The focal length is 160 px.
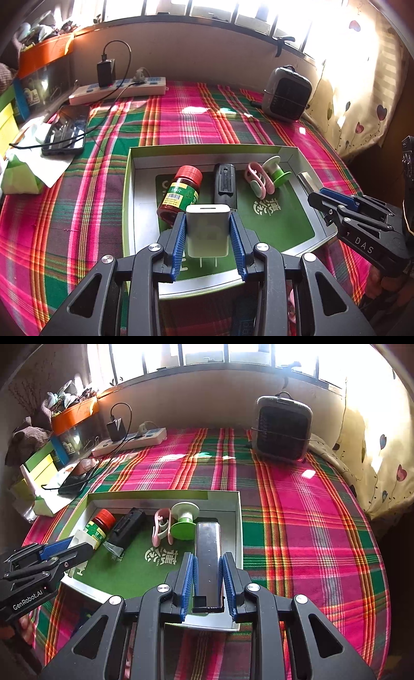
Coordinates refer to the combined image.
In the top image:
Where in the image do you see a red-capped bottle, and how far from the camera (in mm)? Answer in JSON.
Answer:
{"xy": [180, 193], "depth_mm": 139}

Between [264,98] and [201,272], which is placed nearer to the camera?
[201,272]

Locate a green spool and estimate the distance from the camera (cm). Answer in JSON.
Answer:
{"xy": [276, 170], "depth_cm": 19.1}

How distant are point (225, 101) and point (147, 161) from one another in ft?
0.904

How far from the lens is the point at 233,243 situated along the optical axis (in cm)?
9.4

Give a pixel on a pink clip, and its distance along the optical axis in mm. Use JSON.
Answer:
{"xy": [257, 180], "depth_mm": 184}

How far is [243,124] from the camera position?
11.81 inches

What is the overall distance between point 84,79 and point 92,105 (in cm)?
24.8

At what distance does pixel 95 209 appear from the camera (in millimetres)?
138

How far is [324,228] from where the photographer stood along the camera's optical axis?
0.566 ft

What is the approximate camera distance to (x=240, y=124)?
0.298m

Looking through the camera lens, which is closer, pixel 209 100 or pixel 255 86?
pixel 209 100

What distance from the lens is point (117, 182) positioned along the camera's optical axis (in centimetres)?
16.5

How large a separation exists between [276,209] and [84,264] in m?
0.222

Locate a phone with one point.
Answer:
(65, 130)

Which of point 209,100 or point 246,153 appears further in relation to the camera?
point 209,100

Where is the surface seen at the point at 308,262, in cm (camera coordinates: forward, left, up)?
(5.8, -5.1, -4.3)

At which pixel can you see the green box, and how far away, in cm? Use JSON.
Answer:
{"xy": [207, 149], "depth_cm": 18.5}

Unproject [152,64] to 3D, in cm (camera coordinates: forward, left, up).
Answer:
(38.4, 16.6, 34.4)

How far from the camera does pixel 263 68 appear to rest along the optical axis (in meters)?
0.428

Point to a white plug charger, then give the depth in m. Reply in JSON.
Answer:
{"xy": [208, 236], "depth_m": 0.109}

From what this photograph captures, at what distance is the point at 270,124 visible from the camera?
1.090 ft

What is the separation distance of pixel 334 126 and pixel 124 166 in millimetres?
662
